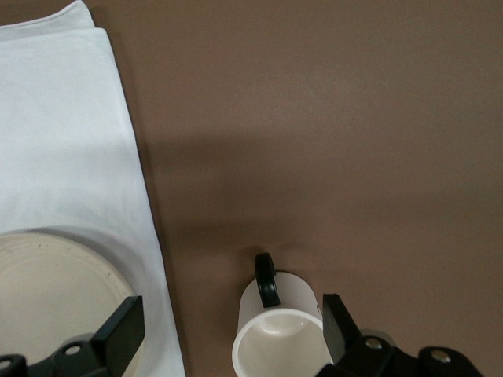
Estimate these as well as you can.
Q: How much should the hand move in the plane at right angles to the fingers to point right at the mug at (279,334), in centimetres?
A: 4.3 centimetres right; 13.1 centimetres down
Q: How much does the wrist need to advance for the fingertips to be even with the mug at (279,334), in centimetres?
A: 17.7 centimetres
